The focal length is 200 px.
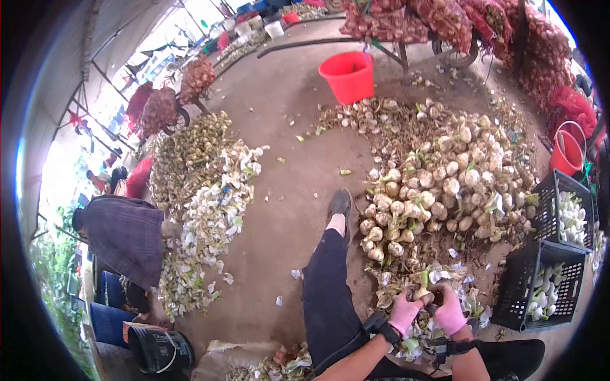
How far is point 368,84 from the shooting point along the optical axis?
0.95 metres

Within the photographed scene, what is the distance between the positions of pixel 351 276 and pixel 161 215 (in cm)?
113.3

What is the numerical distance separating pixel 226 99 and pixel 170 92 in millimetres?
695

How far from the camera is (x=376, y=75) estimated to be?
116.3 centimetres

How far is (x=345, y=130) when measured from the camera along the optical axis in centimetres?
100.5

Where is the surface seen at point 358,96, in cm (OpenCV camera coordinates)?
(23.9, -51.9, 100.5)

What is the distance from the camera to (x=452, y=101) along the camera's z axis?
858 millimetres

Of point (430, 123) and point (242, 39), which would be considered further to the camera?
point (242, 39)

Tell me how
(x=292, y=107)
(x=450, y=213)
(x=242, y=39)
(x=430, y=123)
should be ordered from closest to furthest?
(x=450, y=213) → (x=430, y=123) → (x=292, y=107) → (x=242, y=39)

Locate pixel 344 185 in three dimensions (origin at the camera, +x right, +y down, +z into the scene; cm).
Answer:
(12.3, -1.1, 85.9)

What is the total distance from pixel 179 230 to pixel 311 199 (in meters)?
1.03

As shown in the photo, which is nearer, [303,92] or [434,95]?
[434,95]

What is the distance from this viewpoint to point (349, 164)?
899 mm

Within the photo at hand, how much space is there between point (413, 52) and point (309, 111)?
3.541 feet

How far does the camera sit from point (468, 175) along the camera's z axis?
1.677 ft

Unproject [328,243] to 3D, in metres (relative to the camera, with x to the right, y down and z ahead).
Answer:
(0.036, 0.168, 0.574)

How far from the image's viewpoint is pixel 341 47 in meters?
1.47

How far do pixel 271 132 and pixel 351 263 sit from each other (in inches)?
36.21

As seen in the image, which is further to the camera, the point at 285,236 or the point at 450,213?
the point at 285,236

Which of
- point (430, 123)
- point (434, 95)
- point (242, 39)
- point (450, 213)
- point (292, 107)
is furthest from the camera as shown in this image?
point (242, 39)

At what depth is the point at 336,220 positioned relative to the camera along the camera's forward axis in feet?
2.31

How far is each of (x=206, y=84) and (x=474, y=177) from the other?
191.5 cm

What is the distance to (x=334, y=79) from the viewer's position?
3.080ft
